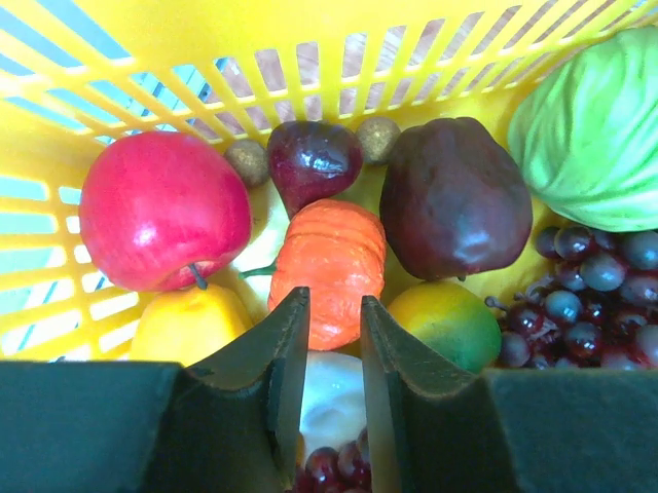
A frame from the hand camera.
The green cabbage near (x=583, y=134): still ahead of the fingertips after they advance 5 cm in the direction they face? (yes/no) Yes
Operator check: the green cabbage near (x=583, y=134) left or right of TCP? Right
